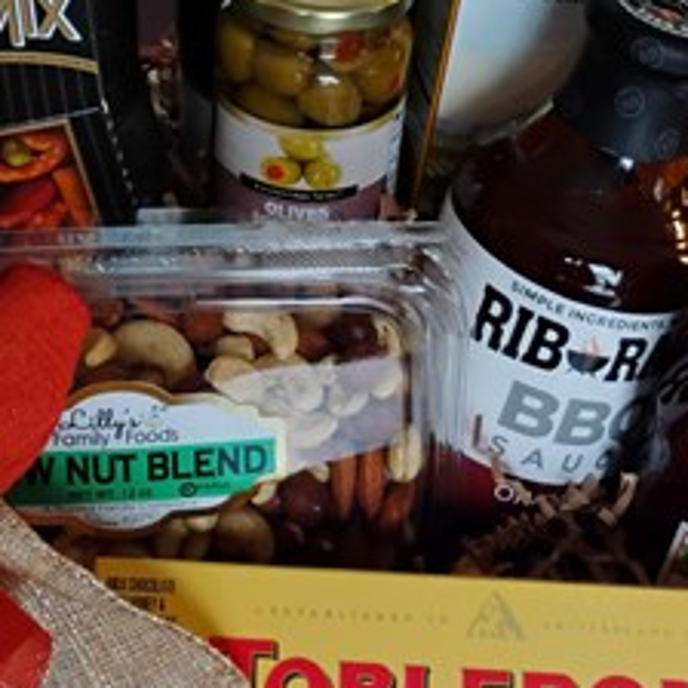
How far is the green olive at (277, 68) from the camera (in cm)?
56.3
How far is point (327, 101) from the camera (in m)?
0.572
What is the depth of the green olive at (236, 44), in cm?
57.6
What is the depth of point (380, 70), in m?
0.575
